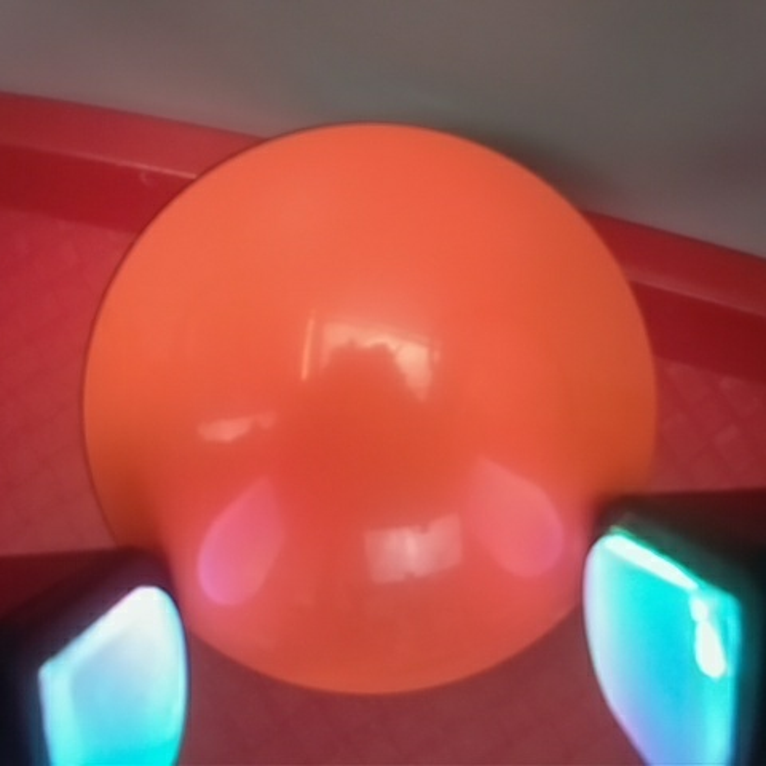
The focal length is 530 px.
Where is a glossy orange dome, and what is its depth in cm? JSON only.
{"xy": [367, 398], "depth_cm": 6.0}
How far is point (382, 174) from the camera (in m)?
0.062
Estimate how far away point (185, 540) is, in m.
0.059
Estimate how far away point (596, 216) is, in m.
0.097
